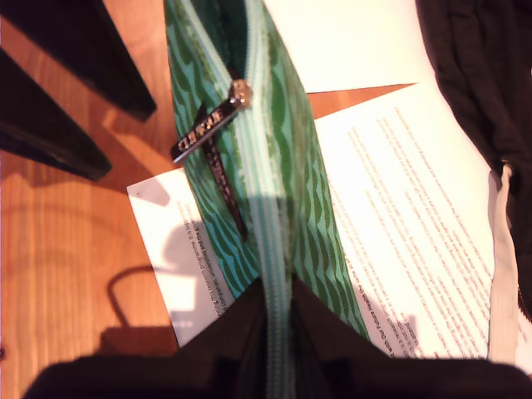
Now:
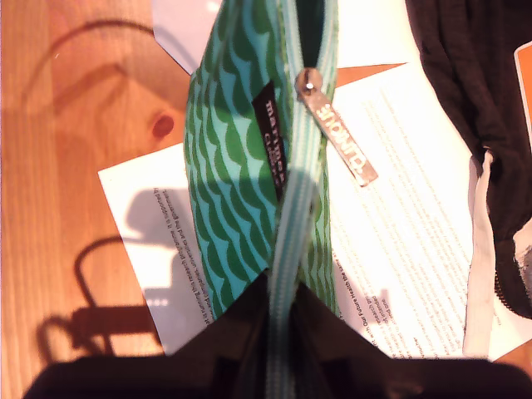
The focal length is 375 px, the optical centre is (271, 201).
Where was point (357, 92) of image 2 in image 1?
[373, 110]
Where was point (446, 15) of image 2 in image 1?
[460, 35]
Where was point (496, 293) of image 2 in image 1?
[520, 309]
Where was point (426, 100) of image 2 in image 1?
[442, 116]
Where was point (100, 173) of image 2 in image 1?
[128, 188]
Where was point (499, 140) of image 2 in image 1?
[518, 153]
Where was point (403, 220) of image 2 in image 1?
[421, 233]
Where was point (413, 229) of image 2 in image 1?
[431, 242]
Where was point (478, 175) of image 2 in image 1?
[497, 189]
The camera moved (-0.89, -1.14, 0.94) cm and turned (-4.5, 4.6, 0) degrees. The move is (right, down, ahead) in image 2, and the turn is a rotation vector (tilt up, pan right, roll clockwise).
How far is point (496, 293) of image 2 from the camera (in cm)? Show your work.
Same point in image 1: (520, 309)
Lens distortion: small
With the camera's turn undone = (520, 309) rotated by (4.5, -4.6, 0) degrees = (475, 273)
Shift in x = 475 - 496 = -21 px
Pixels from centre = 475 - 271 = 204 px
Depth = (focal length * move right - pixels from centre * move ahead) / shift = (375 * (-0.89) - 204 * 0.94) / (-21) = (-333.75 - 191.76) / (-21) = -525.51 / (-21) = 25.0 cm
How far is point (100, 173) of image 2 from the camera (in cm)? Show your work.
Same point in image 1: (128, 188)
Lens distortion: small
With the camera's turn undone = (128, 188) rotated by (4.5, -4.6, 0) degrees = (91, 157)
Shift in y = 157 - 173 = -16 px
Pixels from centre = 157 - 201 = -44 px
Depth = (focal length * move down - pixels from centre * move ahead) / shift = (375 * (-1.14) - (-44) * 0.94) / (-16) = (-427.5 - (-41.36)) / (-16) = -386.14 / (-16) = 24.1 cm
